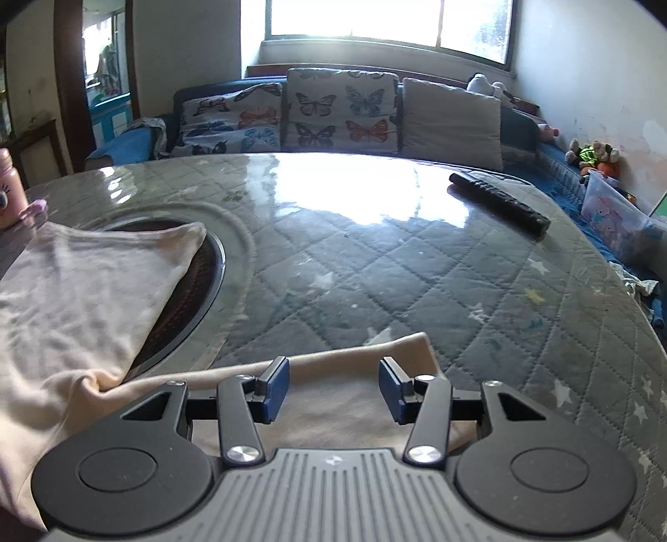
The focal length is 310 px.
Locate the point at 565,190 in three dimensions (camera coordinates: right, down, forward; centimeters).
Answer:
(124.2, -53.1, 125.8)

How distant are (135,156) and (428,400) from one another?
172.0 cm

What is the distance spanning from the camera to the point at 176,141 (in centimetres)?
148.4

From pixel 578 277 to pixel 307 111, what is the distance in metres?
1.579

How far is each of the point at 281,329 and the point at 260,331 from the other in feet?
0.049

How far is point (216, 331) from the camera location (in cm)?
20.8

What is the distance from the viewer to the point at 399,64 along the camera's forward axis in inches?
75.02

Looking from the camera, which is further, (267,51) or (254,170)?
(267,51)

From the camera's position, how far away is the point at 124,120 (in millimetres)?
2544

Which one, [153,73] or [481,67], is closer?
[153,73]

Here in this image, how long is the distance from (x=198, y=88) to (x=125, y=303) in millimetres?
1879

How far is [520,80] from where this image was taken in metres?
1.778

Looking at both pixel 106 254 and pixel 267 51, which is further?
pixel 267 51

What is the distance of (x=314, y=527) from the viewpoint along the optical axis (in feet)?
0.123

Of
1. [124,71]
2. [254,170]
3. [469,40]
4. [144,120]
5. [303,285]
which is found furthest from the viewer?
[124,71]

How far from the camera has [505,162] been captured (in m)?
1.548

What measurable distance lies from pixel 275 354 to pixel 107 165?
149.2 cm

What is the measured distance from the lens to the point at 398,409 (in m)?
0.090

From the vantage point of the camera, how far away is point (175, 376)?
153 mm

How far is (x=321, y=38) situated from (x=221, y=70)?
0.944 metres

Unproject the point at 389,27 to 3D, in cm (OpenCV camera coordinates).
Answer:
(44.6, -211.8, 181.3)

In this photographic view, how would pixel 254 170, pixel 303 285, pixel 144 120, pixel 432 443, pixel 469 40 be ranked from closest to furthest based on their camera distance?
pixel 432 443 < pixel 303 285 < pixel 254 170 < pixel 144 120 < pixel 469 40

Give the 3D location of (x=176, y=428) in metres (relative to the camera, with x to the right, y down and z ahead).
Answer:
(-0.036, 0.032, 0.059)
